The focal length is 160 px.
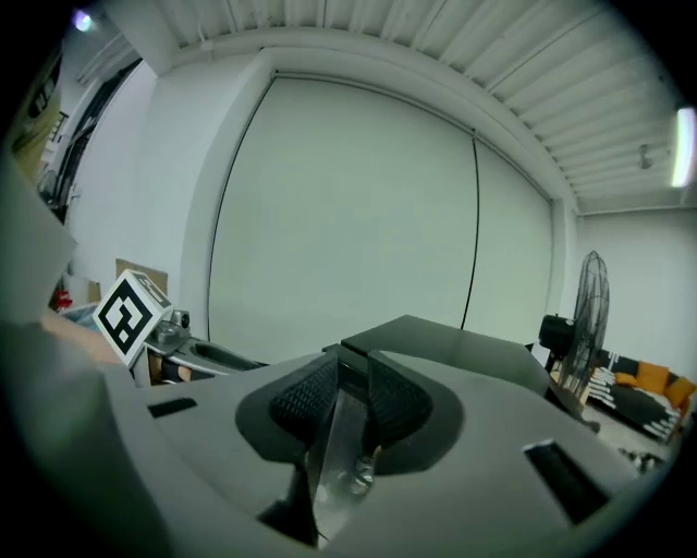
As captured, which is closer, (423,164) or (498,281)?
(423,164)

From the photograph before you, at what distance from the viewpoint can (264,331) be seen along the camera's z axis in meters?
0.872

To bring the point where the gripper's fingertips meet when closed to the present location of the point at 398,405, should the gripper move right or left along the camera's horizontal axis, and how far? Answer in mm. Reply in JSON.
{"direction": "right", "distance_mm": 34}

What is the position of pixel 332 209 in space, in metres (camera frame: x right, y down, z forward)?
(-0.107, -0.352, 0.892)

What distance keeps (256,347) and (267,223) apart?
73.1cm

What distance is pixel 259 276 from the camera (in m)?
0.851

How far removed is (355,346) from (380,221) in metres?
0.839

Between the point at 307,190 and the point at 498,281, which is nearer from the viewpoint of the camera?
the point at 307,190

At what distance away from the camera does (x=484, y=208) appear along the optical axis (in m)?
1.082

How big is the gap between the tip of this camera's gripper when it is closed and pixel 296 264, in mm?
833

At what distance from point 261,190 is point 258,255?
0.379 meters

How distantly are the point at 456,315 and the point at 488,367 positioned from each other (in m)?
1.058

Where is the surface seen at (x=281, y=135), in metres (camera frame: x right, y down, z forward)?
(-0.439, -0.856, 0.812)

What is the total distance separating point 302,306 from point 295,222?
47.0 centimetres

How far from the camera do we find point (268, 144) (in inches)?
31.64

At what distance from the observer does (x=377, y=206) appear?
3.058 feet

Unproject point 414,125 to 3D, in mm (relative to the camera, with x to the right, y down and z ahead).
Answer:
(469, -1097, 948)

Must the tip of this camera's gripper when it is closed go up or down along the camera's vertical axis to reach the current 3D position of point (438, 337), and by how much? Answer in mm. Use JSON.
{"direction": "down", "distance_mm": 87}

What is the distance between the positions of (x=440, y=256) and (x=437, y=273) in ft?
0.366

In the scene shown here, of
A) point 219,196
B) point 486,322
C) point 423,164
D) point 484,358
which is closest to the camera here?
point 484,358

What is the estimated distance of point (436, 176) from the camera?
0.990m

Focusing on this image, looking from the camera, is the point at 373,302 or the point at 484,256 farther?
the point at 484,256

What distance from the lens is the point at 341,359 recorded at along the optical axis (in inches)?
7.37

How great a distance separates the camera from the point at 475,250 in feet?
3.531

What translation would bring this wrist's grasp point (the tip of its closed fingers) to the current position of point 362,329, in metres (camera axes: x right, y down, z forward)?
(0.070, 0.291, 0.852)

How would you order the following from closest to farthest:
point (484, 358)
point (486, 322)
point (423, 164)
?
1. point (484, 358)
2. point (423, 164)
3. point (486, 322)

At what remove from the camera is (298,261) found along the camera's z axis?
880mm
